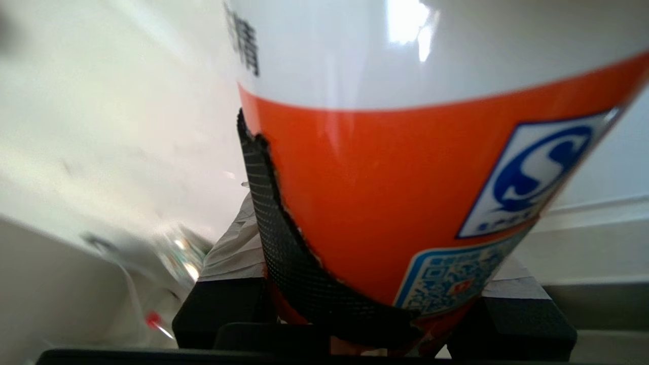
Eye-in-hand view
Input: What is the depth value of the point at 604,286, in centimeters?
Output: About 47.0 centimeters.
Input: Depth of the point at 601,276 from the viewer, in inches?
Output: About 18.7 inches.
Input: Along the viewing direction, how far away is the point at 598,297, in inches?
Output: About 18.8 inches.
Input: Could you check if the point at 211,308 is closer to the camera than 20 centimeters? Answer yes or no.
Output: Yes.
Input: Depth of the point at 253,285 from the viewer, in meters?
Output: About 0.087 meters.
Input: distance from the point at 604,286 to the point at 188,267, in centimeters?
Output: About 91.9 centimeters.
